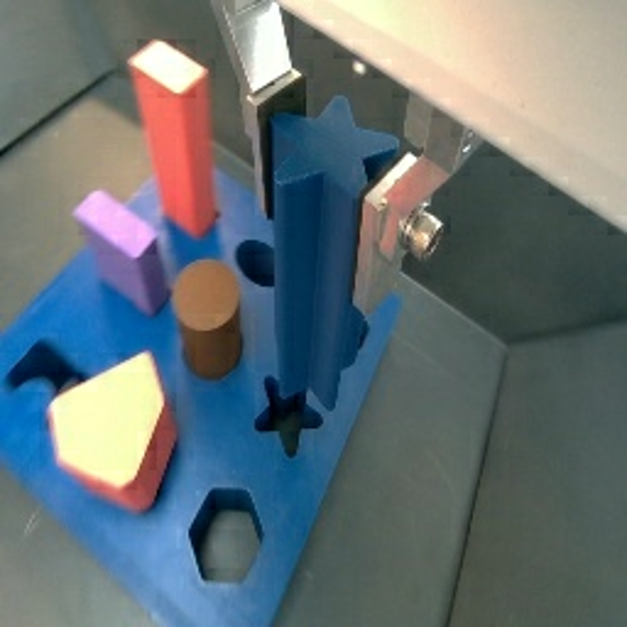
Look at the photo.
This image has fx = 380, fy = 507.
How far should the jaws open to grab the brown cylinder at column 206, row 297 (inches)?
1.4 inches
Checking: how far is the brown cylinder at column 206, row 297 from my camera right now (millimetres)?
232 millimetres
